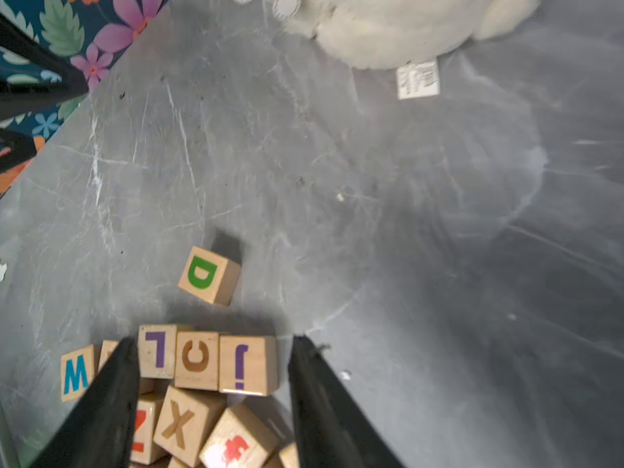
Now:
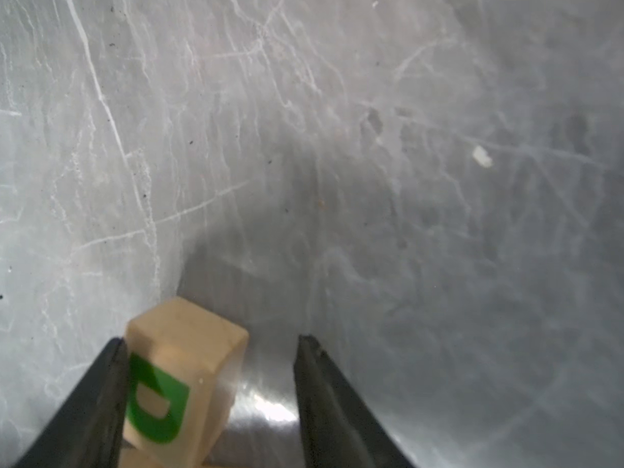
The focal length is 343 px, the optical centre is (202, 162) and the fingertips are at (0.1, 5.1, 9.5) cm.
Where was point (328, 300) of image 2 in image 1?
[276, 254]
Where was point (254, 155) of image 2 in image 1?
[252, 192]
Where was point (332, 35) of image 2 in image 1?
[288, 146]
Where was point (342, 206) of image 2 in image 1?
[285, 214]
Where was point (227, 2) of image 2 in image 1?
[249, 129]
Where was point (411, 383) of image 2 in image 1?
[305, 290]
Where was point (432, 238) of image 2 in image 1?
[319, 228]
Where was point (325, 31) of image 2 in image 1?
[286, 144]
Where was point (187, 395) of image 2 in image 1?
[216, 269]
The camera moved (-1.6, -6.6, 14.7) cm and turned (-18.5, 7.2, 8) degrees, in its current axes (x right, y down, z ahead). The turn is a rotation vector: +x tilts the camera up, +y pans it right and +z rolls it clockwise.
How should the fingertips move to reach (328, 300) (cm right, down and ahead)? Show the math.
Match in image 1: (276, 254)
Lens distortion: small
Corrected for the turn = (276, 254) rotated by (18.5, -7.2, -8) degrees = (234, 133)
Shift in y = 133 - 300 = -167 px
Pixels from centre = 133 - 162 = -29 px
Depth = (focal length * move down - pixels from centre * move ahead) / shift = (343 * (-6.6) - (-29) * 14.7) / (-167) = (-2263.8 - (-426.3)) / (-167) = -1837.5 / (-167) = 11.0 cm
Right of the camera ≈ 4.0 cm
Down from the camera ≈ 4.1 cm
Offset = (right, down, depth) - fingertips = (4.0, 4.1, 11.0) - (0.1, 5.1, 9.5) = (3.9, -1.0, 1.5) cm
Would closing now pinch that exact spot? no
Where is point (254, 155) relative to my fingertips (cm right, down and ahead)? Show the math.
Match in image 1: (252, 192)
Lens distortion: small, but non-square pixels can throw off triangulation
Estimated depth ≈ 11.7 cm
Right of the camera = (x - centre x) * depth / focal length = (254 - 202) * 11.7 / 343 = 1.8 cm
Down from the camera = (y - centre y) * depth / focal length = (155 - 162) * 11.7 / 343 = -0.2 cm
Offset = (right, down, depth) - fingertips = (1.8, -0.2, 11.7) - (0.1, 5.1, 9.5) = (1.7, -5.3, 2.2) cm
Would closing now pinch that exact spot? no
